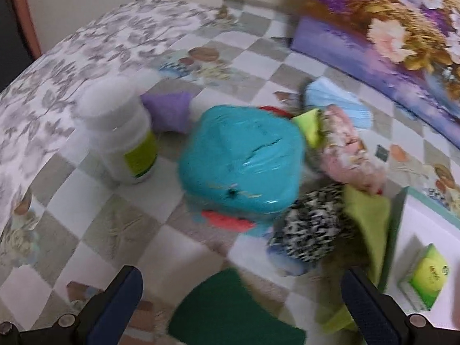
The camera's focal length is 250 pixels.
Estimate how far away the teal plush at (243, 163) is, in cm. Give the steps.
Physical size ~ 8.3 cm
Edges: (185, 146), (300, 181)
Apparent size = sqrt((300 - 185)**2 + (181 - 146)**2) = 120 px
Depth = focal length * physical size / apparent size = 250 * 8.3 / 120 = 17.3 cm
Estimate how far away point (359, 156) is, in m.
0.229
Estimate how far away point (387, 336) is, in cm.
6.4
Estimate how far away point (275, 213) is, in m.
0.164
